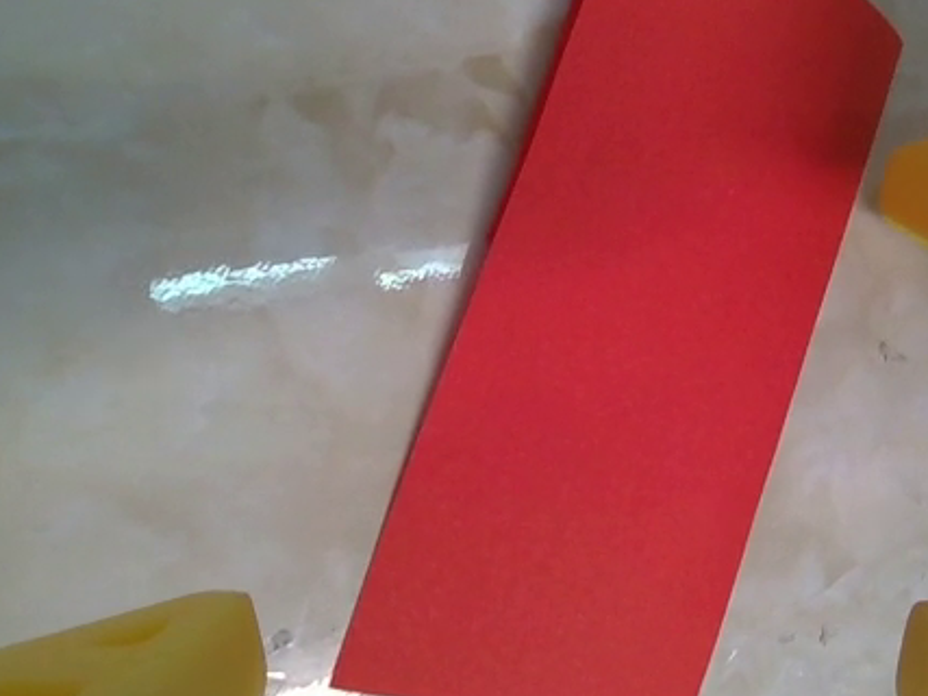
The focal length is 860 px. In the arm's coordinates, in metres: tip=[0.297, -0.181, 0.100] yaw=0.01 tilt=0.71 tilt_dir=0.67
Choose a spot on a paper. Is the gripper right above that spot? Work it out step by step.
Paper: pixel (644, 320)
Going straight down, the gripper lands at: (328, 484)
Offset right in the image ≈ 0.074 m
Offset up in the image ≈ 0.031 m
Image right, in the arm's axes = (cos(yaw), sin(yaw)) = (cos(0.01), sin(0.01)) = (1.000, 0.010)
Image up, in the arm's axes = (-sin(yaw), cos(yaw)) = (-0.010, 1.000)
Move = offset right × image right + offset up × image up = 0.074 × (1.000, 0.010) + 0.031 × (-0.010, 1.000) = (0.074, 0.032) m
New position = tip + move = (0.297, -0.181) + (0.074, 0.032) = (0.371, -0.149) m
Distance to move = √(0.074² + 0.032²) = 0.081 m
Lined up (within 0.02 m)? 0.081 ≥ 0.02, so no
